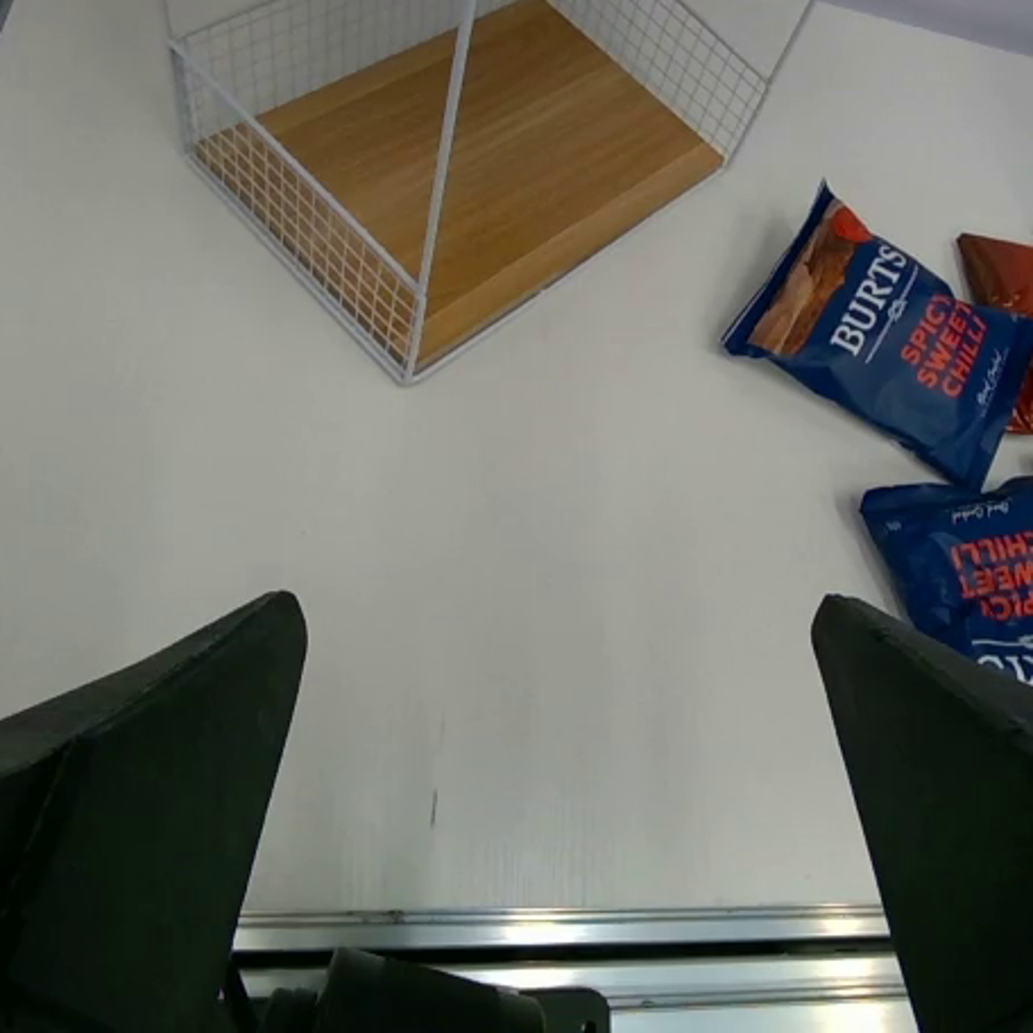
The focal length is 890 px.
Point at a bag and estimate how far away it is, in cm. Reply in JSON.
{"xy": [852, 318], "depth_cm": 54.2}
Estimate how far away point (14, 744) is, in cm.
8.2
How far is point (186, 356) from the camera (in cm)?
46.2
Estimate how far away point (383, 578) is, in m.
0.441
